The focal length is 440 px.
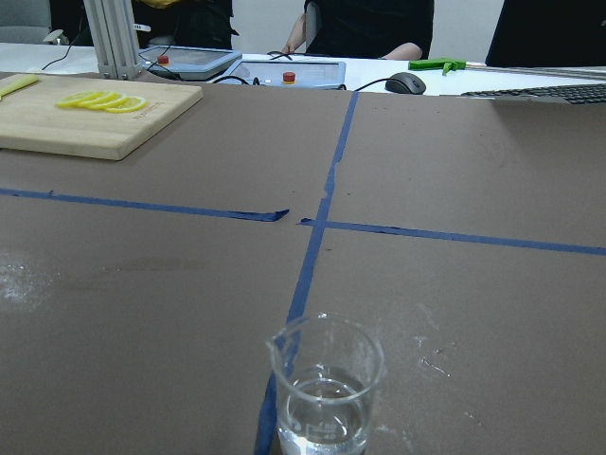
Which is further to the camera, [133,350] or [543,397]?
[133,350]

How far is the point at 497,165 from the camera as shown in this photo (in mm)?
492

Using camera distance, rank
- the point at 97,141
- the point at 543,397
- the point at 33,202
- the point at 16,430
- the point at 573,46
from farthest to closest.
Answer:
the point at 573,46, the point at 97,141, the point at 33,202, the point at 543,397, the point at 16,430

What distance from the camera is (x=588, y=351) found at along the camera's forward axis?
0.272 m

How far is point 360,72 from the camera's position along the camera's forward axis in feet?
3.924

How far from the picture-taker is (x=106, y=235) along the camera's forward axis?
1.215 ft

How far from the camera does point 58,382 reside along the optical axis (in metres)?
0.248

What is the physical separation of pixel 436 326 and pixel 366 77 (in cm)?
99.0

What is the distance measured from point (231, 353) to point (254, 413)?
4.5 cm

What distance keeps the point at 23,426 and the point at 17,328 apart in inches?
3.07

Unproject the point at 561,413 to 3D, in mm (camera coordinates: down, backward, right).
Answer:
(101, -235, 139)

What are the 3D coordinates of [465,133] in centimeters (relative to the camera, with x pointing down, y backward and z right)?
(-12.1, -57.3, 21.1)

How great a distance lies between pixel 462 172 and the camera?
18.73 inches

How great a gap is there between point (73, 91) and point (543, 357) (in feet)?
2.222

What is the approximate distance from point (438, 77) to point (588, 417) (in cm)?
107.7

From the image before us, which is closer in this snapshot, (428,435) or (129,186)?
(428,435)

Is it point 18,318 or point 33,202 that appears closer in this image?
point 18,318

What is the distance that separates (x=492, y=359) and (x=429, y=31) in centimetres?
178.4

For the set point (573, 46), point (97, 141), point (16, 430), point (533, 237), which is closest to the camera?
point (16, 430)

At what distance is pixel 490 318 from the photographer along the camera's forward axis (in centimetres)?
29.4

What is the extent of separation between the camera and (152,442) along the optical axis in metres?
0.220

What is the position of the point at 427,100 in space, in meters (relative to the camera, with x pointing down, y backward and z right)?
(-0.193, -0.678, 0.191)

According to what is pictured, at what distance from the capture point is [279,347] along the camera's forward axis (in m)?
0.270
